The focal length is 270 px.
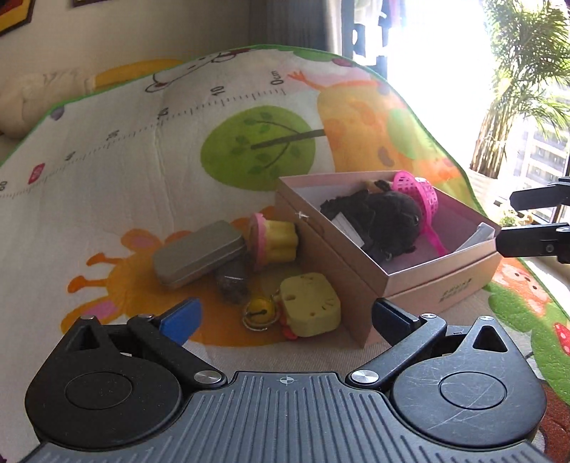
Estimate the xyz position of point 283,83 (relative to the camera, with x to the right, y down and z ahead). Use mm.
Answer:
(-3, -261, 406)

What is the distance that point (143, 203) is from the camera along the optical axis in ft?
1.083

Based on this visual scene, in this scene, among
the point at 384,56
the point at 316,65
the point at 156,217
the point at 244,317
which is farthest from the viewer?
the point at 384,56

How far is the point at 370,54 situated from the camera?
2.025 meters

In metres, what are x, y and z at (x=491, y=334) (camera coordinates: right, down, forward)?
(0.073, 0.036, 0.069)

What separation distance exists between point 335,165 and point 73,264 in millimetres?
381

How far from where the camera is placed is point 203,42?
0.887 metres

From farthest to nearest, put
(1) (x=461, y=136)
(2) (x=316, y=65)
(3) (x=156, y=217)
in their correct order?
1. (1) (x=461, y=136)
2. (2) (x=316, y=65)
3. (3) (x=156, y=217)

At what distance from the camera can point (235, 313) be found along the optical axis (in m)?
0.208

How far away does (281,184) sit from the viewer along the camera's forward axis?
297 millimetres

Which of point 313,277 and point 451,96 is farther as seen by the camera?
point 451,96

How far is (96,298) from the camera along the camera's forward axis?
202 mm

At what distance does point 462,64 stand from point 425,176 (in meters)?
2.060

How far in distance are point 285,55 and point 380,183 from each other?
37.6 cm

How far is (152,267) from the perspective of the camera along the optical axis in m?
0.253

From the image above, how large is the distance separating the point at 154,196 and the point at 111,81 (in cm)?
63.8

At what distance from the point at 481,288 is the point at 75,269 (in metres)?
0.465

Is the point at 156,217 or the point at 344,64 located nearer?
the point at 156,217

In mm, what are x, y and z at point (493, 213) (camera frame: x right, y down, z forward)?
(1536, -155, 1516)

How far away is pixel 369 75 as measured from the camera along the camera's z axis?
0.439m

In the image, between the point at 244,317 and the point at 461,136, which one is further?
the point at 461,136

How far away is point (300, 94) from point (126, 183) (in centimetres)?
30.6

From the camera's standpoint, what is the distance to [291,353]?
0.175 metres
